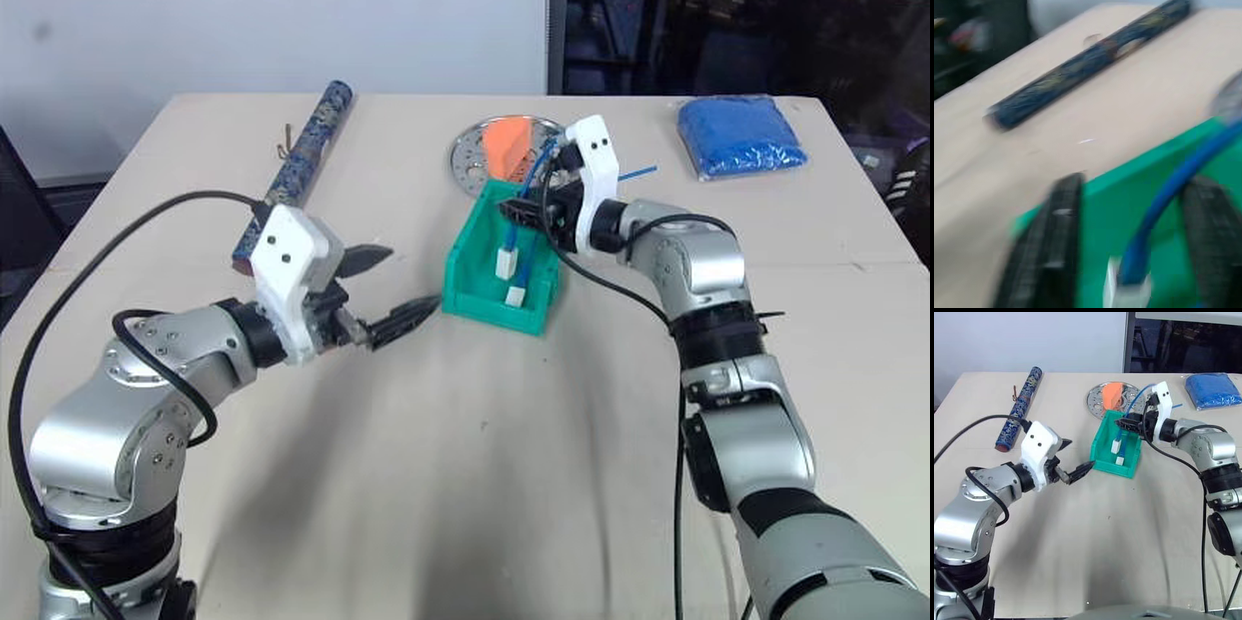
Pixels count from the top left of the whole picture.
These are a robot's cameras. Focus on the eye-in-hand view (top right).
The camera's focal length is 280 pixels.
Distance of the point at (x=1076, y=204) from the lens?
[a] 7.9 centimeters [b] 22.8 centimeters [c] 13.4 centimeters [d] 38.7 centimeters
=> a
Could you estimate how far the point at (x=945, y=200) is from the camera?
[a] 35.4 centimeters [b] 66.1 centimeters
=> a
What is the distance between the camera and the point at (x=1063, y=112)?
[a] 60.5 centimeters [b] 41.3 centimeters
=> b
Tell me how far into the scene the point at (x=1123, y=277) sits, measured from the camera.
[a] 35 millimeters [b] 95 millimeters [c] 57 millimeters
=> b
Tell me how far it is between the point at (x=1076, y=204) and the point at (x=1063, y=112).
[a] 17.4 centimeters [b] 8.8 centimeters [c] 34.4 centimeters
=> c
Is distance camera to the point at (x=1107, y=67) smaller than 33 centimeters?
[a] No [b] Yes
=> a
